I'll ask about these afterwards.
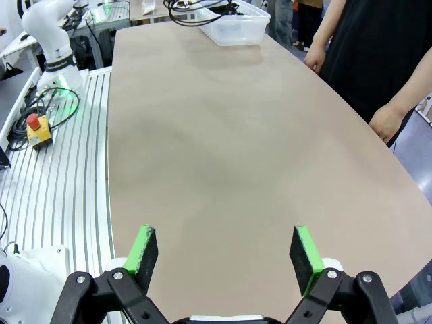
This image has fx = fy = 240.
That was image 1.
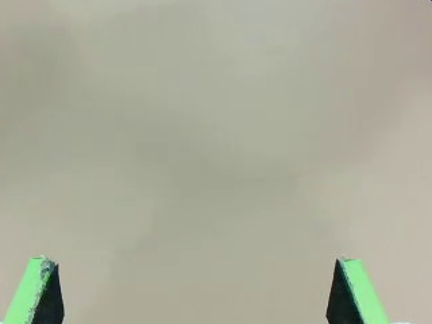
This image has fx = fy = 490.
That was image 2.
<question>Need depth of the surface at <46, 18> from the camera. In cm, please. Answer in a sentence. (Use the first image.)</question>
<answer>I'd say 51.8 centimeters.</answer>
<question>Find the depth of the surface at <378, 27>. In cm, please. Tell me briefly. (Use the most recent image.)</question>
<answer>Somewhere near 55.6 centimeters.</answer>
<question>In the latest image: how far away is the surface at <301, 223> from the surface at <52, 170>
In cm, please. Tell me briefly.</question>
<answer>Best guess: 20.7 centimeters.</answer>
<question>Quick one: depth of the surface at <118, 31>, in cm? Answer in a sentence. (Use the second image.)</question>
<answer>The surface at <118, 31> sits about 50.1 centimeters away.</answer>
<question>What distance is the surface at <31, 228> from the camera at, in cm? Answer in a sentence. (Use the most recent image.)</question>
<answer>That's 35.0 centimeters.</answer>
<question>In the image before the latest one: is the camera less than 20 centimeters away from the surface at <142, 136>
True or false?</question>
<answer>false</answer>
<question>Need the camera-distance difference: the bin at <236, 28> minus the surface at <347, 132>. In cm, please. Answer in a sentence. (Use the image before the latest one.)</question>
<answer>The bin at <236, 28> is farther by 20.3 centimeters.</answer>
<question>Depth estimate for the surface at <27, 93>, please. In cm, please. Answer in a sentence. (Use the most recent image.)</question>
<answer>The surface at <27, 93> sits about 43.5 centimeters away.</answer>
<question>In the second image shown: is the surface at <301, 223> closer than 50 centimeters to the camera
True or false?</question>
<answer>true</answer>
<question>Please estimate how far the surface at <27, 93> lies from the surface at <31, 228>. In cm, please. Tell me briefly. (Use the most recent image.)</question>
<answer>About 14.9 centimeters.</answer>
